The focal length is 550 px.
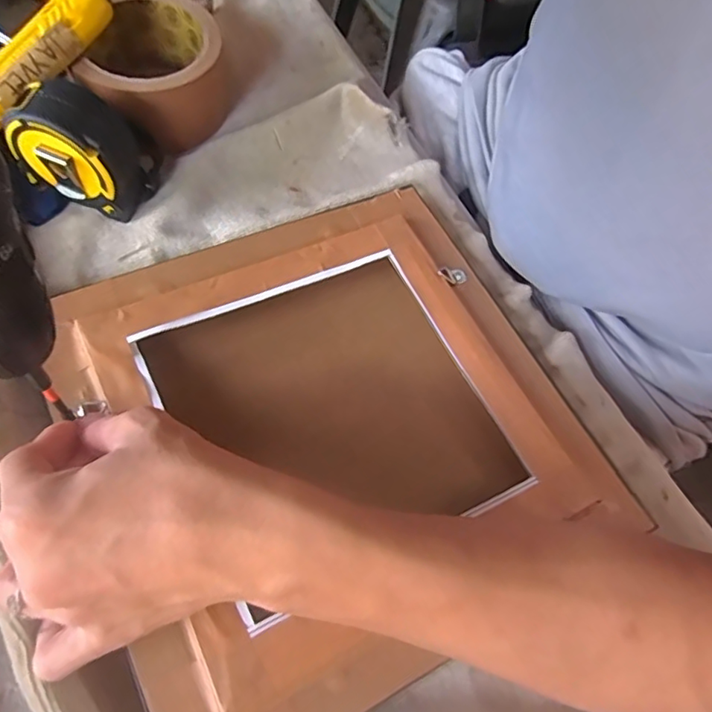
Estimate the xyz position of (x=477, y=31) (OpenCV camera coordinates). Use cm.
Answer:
(23.1, -61.5, 108.8)

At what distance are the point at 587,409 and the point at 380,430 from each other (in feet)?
0.430

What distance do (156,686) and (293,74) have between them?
407 mm

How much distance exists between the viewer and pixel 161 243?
335 millimetres

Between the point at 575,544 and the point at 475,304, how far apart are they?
0.155 m

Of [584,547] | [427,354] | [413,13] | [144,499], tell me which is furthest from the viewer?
[413,13]

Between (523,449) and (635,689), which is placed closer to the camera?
(635,689)

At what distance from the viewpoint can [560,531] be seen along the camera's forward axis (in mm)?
233

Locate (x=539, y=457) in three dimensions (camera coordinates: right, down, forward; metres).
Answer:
(0.094, 0.052, 0.283)

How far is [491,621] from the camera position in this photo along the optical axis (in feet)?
0.640

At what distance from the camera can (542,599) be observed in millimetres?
201

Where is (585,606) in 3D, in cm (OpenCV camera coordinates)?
(8.5, 9.3, 20.4)

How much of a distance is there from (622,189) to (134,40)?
13.36 inches

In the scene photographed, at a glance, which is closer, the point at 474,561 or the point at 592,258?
the point at 474,561

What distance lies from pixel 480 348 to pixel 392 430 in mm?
69

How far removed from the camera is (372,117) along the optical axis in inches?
15.83

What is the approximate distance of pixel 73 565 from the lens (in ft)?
0.598

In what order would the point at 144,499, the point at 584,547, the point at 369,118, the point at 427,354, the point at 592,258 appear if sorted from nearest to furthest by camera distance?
the point at 144,499 → the point at 584,547 → the point at 592,258 → the point at 427,354 → the point at 369,118

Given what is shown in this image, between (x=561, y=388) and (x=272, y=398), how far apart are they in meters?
0.173

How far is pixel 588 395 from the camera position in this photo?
0.335 m

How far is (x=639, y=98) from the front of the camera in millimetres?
209

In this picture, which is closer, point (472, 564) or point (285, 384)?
point (472, 564)

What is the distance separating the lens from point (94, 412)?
260mm
